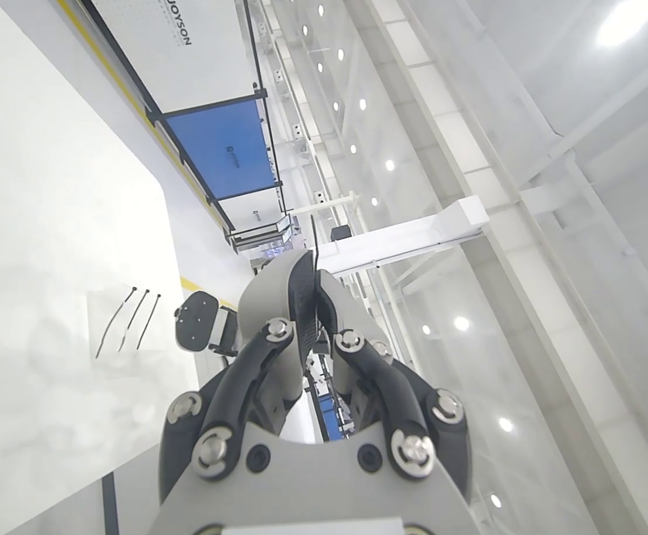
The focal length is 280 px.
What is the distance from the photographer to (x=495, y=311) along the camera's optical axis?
3174mm

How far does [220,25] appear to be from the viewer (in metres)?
1.85

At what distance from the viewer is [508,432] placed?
3.27 meters

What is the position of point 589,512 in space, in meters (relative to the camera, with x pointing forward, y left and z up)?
(2.448, -2.573, -2.367)

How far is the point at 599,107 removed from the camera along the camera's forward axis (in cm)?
207.6

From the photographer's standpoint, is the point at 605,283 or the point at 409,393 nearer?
the point at 409,393

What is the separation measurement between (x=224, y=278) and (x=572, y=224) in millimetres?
3772

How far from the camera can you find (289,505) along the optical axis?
51 mm

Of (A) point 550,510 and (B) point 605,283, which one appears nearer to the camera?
(B) point 605,283

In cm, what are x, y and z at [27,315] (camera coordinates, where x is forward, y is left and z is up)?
(24.9, 30.1, -4.8)

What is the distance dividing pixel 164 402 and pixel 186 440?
48.9 cm

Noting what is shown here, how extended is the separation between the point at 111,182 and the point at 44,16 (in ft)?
5.56

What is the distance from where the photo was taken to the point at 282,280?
107 millimetres

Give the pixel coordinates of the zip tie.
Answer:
(315, 241)

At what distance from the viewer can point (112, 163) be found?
481mm

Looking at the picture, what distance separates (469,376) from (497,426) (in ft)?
2.11

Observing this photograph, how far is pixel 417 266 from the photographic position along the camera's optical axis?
4.40 meters

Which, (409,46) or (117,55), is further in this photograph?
(409,46)
